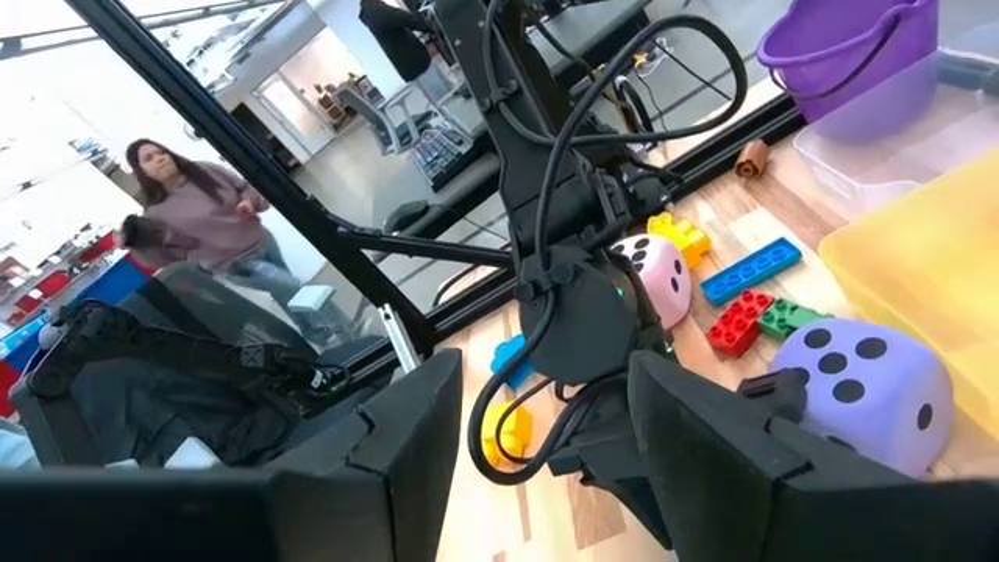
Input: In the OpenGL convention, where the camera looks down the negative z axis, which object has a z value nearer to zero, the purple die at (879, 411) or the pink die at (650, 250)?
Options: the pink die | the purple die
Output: the purple die
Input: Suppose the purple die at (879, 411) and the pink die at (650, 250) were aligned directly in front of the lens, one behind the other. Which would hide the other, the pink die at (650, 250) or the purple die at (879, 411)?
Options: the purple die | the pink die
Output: the purple die
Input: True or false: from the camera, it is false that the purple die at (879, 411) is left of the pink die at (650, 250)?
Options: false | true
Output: true
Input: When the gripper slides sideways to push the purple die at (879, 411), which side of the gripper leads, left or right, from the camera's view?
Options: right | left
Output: right
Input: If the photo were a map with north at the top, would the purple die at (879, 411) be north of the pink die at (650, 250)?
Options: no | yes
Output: no
